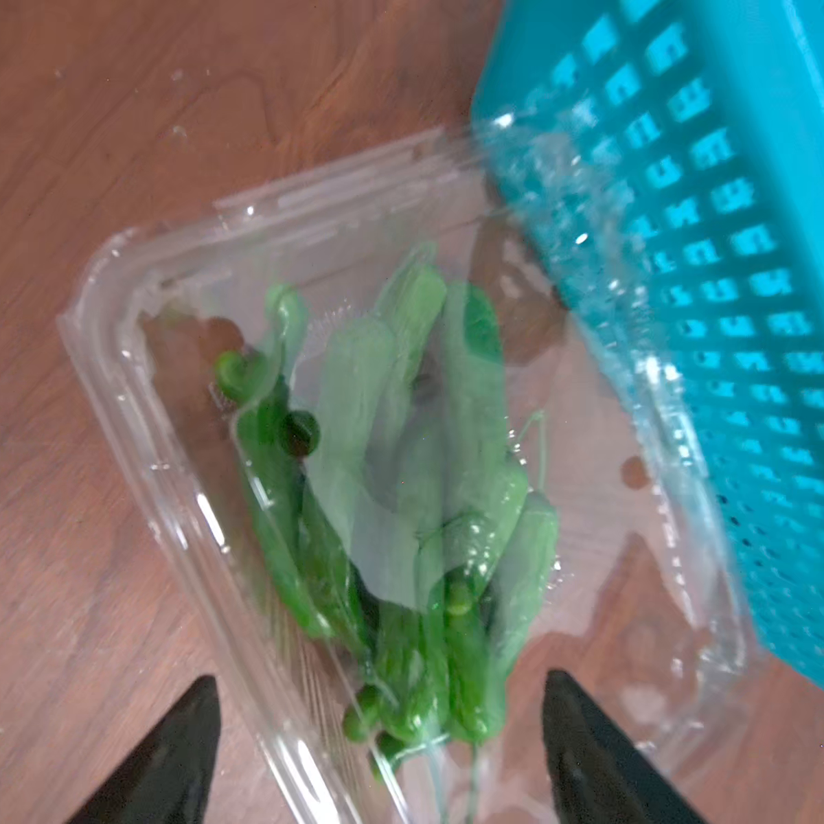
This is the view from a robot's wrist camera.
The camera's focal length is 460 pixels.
How much further along its pointing direction must the tool tip go to reach the level of the basket @ x=807, y=356? [cm]
4.4
Give me the in-plane correction for aiming the gripper at the basket @ x=807, y=356. [cm] Positive means right and down.
10.2, -5.0
